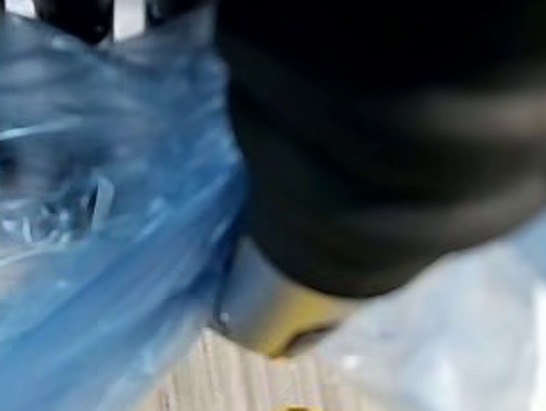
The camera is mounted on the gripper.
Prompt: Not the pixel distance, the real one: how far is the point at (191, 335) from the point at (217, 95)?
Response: 5.0 centimetres.

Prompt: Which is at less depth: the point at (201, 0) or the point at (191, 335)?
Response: The point at (201, 0).

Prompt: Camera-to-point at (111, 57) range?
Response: 10.2 centimetres.

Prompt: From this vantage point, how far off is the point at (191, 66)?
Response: 10.2 centimetres.

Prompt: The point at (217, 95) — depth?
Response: 10.1 centimetres.

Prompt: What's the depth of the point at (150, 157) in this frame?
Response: 10.0 centimetres.

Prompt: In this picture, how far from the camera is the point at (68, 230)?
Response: 9.4 centimetres.

